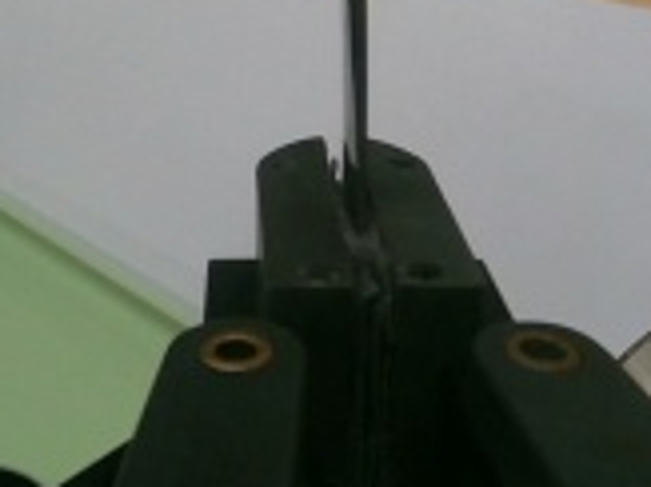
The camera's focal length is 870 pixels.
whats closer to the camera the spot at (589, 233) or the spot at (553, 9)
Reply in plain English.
In the depth comparison of the spot at (589, 233) and the spot at (553, 9), the closer one is the spot at (589, 233).
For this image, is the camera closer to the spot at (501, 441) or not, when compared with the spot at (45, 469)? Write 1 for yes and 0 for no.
1
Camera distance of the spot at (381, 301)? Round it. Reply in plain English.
Along the camera's viewing axis, the spot at (381, 301) is 8 centimeters out.
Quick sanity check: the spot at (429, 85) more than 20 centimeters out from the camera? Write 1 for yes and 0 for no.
1
